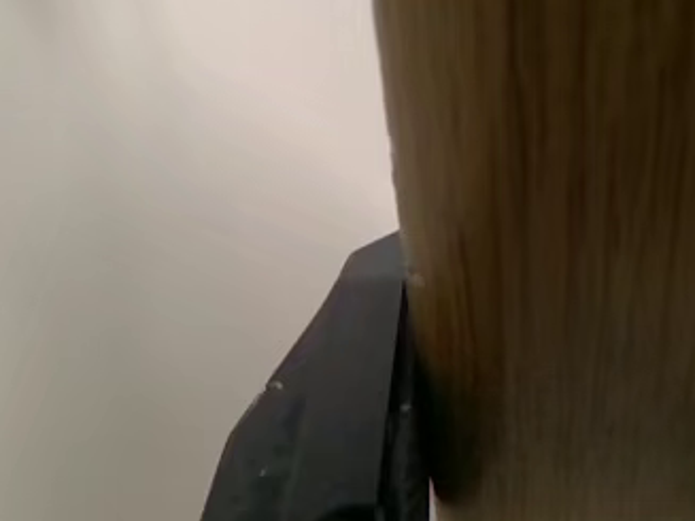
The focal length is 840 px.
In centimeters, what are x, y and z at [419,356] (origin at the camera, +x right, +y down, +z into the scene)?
(0.6, 0.8, 7.0)

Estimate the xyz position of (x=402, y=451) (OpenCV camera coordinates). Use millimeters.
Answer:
(4, 14, 63)

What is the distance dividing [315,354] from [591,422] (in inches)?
0.89

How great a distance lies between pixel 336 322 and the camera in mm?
73

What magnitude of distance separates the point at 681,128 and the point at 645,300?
13mm

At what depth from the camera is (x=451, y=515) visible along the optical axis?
0.276 ft

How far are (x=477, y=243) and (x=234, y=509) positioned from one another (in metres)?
0.03

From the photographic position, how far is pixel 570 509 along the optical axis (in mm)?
74

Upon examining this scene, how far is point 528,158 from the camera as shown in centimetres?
5.1

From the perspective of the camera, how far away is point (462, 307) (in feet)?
0.20

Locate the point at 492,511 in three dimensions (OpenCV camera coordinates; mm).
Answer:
(13, 23, 78)

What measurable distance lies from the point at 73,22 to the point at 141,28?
0.02 meters

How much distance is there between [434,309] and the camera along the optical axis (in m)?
0.06

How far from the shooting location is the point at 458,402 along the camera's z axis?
0.222ft

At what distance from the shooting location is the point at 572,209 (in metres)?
0.05

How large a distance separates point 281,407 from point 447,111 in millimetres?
28

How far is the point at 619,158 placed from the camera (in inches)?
1.94

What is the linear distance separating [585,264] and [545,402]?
0.56 inches
